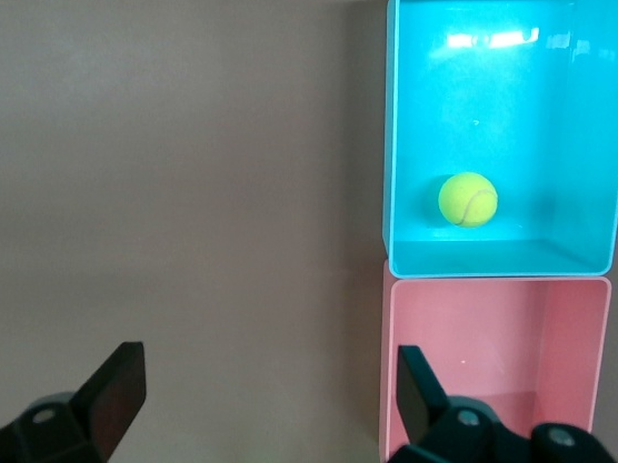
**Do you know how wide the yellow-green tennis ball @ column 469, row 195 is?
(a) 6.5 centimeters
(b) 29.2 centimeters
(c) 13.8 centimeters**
(a) 6.5 centimeters

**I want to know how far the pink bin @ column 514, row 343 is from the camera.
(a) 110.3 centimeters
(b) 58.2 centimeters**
(b) 58.2 centimeters

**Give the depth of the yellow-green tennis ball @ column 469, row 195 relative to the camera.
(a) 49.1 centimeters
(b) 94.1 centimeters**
(a) 49.1 centimeters

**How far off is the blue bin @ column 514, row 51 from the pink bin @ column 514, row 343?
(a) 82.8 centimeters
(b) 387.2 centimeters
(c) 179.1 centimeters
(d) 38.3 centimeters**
(d) 38.3 centimeters

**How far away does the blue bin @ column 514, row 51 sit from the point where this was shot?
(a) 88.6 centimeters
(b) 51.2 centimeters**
(b) 51.2 centimeters

